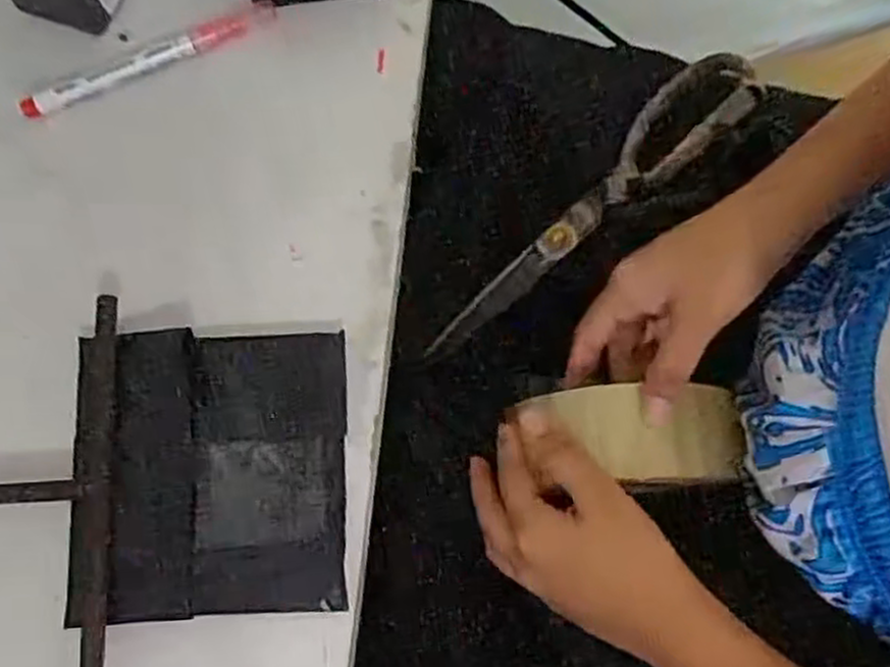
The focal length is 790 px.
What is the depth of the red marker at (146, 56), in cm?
41.7
